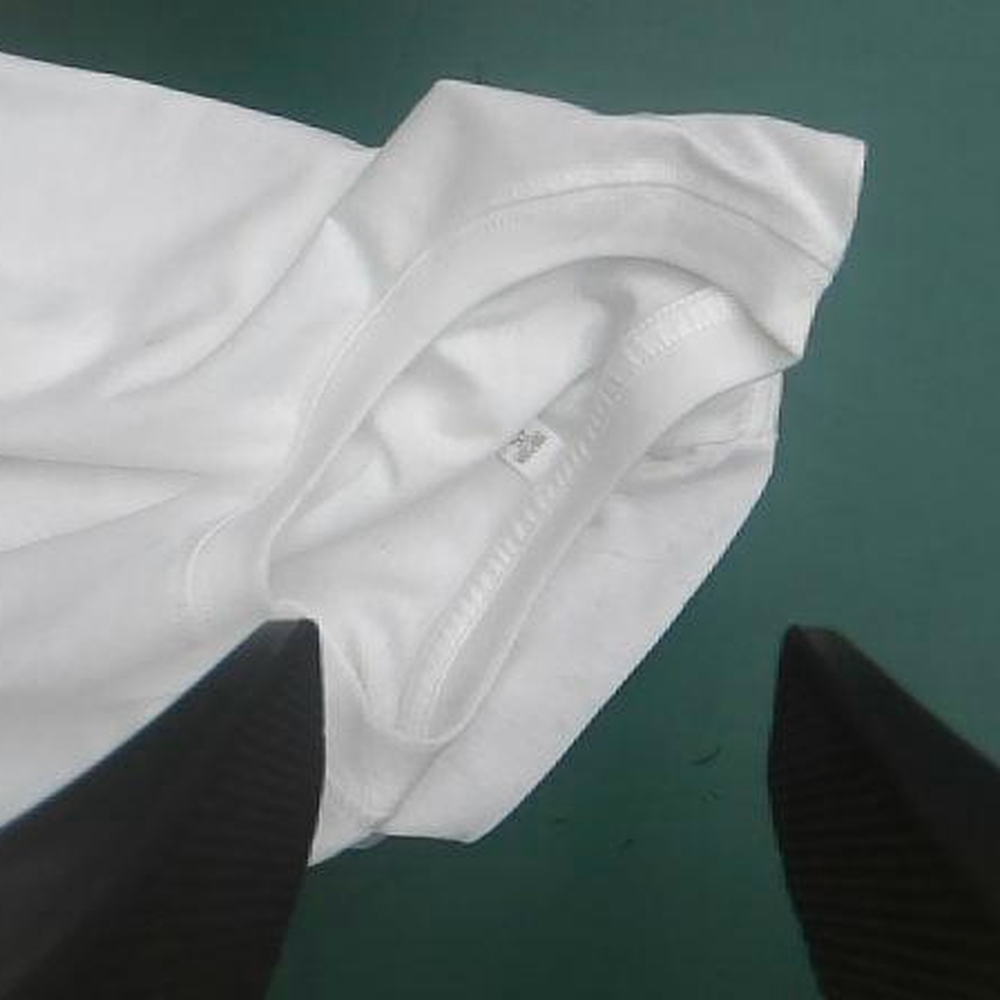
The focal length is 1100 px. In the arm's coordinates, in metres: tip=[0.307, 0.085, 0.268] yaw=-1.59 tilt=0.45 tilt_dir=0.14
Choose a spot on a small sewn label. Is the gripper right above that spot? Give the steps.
Small sewn label: pixel (523, 449)
Going straight down, the gripper lands at: (585, 581)
Error right in the image ≈ -0.018 m
Error up in the image ≈ 0.036 m
Image right, in the arm's axes = (cos(yaw), sin(yaw)) = (cos(-1.59), sin(-1.59)) = (-0.019, -1.000)
Image up, in the arm's axes = (-sin(yaw), cos(yaw)) = (1.000, -0.019)
Move = error right × image right + error up × image up = -0.018 × (-0.019, -1.000) + 0.036 × (1.000, -0.019) = (0.036, 0.017) m
New position = tip + move = (0.307, 0.085) + (0.036, 0.017) = (0.343, 0.102) m
Length of the move = √(0.036² + 0.017²) = 0.040 m
Lined up (within 0.02 m)? 0.040 ≥ 0.02, so no
